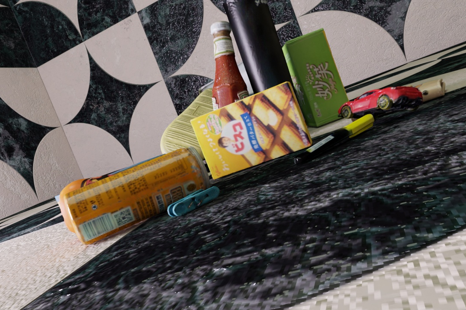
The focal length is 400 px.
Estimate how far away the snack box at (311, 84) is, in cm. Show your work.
Edge pixels: (300, 36), (331, 122)
True span: about 17.7 cm
Apparent span = sqrt((331 - 300)^2 + (122 - 36)^2) = 91 px
Distance from the camera = focal length * true span / apparent span = 400 * 17.7 / 91 = 77.8 cm
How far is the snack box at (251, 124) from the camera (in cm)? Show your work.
Edge pixels: (201, 150), (301, 112)
True span: about 14.1 cm
Apparent span = sqrt((301 - 201)^2 + (150 - 112)^2) = 107 px
Distance from the camera = focal length * true span / apparent span = 400 * 14.1 / 107 = 52.7 cm
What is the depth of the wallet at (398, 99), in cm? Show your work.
Edge pixels: (339, 109), (445, 92)
True span: about 14.7 cm
Apparent span = sqrt((445 - 339)^2 + (109 - 92)^2) = 107 px
Distance from the camera = focal length * true span / apparent span = 400 * 14.7 / 107 = 55.0 cm
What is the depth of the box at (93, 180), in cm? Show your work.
Edge pixels: (72, 232), (161, 154)
True span: about 18.3 cm
Apparent span = sqrt((161 - 72)^2 + (232 - 154)^2) = 118 px
Distance from the camera = focal length * true span / apparent span = 400 * 18.3 / 118 = 62.0 cm
